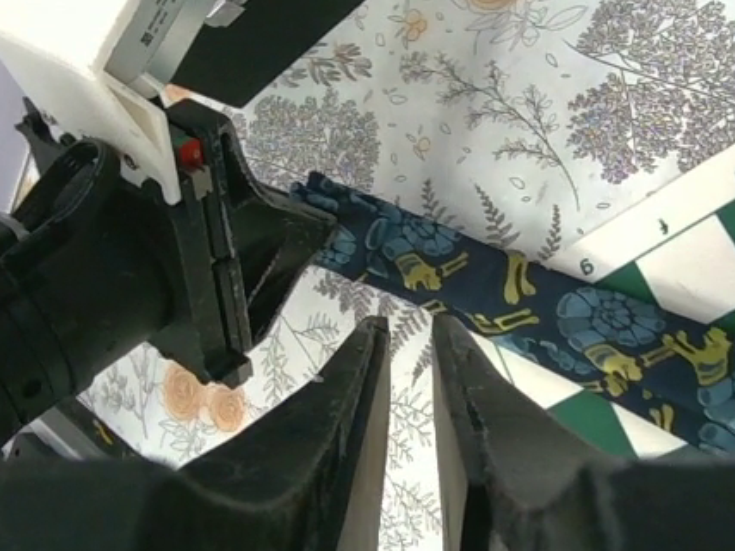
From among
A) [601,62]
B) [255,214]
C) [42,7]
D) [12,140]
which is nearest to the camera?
[42,7]

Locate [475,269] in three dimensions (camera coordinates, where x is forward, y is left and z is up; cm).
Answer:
(33.0, -4.9, 0.3)

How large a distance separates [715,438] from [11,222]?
24.7 cm

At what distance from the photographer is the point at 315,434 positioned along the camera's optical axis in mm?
89

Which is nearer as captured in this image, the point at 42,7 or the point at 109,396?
the point at 42,7

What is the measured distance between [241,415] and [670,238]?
10.17 inches

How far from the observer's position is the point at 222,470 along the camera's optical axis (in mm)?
77

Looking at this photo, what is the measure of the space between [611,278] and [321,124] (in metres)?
0.193

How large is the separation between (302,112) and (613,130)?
189mm

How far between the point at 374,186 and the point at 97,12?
8.97 inches

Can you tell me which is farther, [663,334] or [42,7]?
[663,334]

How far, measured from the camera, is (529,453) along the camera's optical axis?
0.266 ft

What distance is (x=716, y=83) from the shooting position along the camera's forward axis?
29.2cm

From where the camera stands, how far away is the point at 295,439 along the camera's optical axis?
8.7 cm

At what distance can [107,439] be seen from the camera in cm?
51.1

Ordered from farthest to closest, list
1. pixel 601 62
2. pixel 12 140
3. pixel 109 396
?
1. pixel 12 140
2. pixel 109 396
3. pixel 601 62

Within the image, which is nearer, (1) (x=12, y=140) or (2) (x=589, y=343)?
(2) (x=589, y=343)

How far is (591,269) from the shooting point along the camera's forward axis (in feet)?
1.037

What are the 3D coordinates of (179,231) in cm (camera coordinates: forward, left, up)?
(22.4, 5.5, 1.3)

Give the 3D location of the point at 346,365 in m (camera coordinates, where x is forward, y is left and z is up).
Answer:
(0.116, 0.003, -0.014)

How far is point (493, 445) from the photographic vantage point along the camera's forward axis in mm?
84

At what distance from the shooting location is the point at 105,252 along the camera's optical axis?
226 millimetres

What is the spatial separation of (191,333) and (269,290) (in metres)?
0.057
